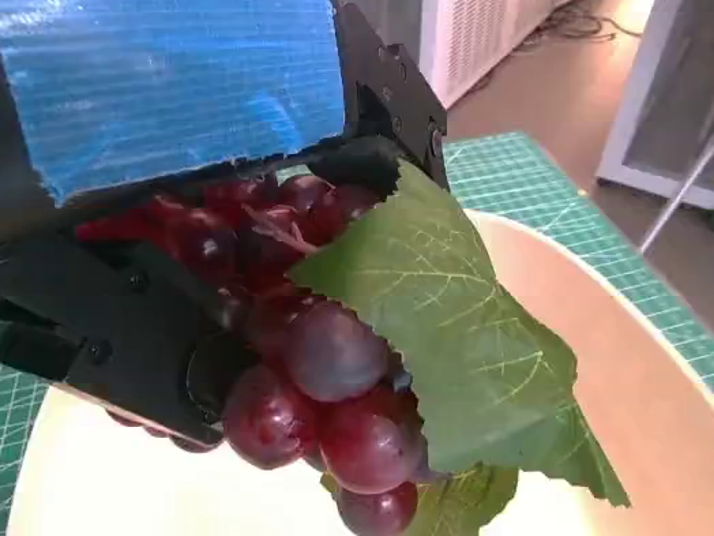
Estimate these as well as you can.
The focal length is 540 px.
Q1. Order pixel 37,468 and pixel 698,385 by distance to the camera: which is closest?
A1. Pixel 37,468.

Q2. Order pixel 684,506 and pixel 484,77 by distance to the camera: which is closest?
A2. Pixel 684,506.

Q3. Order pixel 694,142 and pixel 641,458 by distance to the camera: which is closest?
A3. Pixel 641,458.

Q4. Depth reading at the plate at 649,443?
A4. Roughly 215 mm.

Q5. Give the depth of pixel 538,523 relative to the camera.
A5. Roughly 209 mm.

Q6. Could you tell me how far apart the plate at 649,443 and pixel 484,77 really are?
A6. Roughly 1923 mm.

